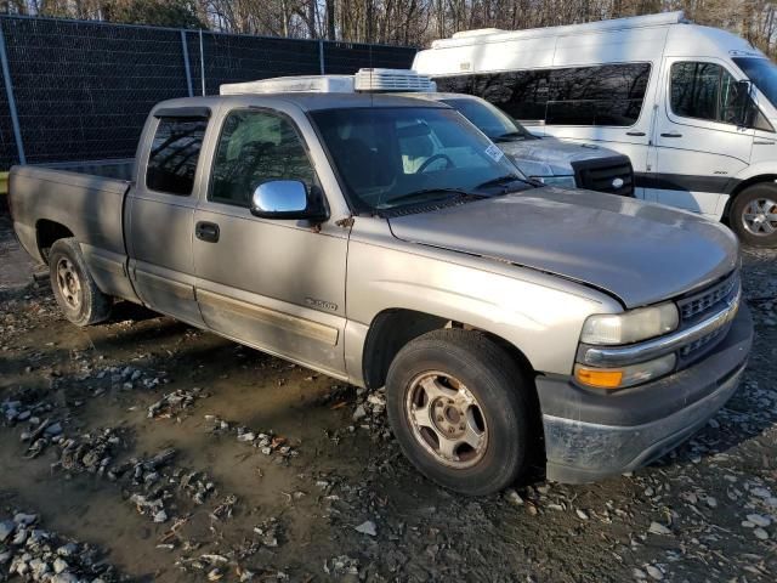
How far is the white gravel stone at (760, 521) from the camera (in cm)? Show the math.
Endpoints: (746, 517), (771, 523)
Physical size: about 11.4 cm
Size in pixels = sqrt((771 - 746)^2 + (523 - 517)^2) = 26 px
Focal length: about 640 px
Depth = focal length * physical size / size in pixels = 640 * 11.4 / 26 = 280.6 cm
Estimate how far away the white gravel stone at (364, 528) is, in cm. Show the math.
Endpoints: (354, 528), (376, 528)
Physical size: about 9.9 cm
Size in pixels = 376 - 354 = 22 px
Depth = focal length * physical size / size in pixels = 640 * 9.9 / 22 = 288.0 cm
